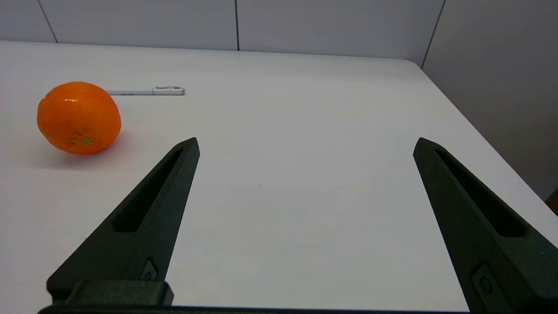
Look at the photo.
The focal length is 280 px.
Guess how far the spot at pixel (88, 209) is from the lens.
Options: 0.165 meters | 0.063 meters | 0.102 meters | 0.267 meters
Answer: 0.267 meters
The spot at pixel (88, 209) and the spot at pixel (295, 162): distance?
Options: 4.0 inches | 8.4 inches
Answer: 8.4 inches
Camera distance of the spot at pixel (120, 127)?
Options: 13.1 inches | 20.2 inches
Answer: 13.1 inches
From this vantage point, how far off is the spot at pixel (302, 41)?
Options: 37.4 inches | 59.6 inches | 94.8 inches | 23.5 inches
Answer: 23.5 inches
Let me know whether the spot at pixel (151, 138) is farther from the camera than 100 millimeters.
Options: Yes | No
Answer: Yes
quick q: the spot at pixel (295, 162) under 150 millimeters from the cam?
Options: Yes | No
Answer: No
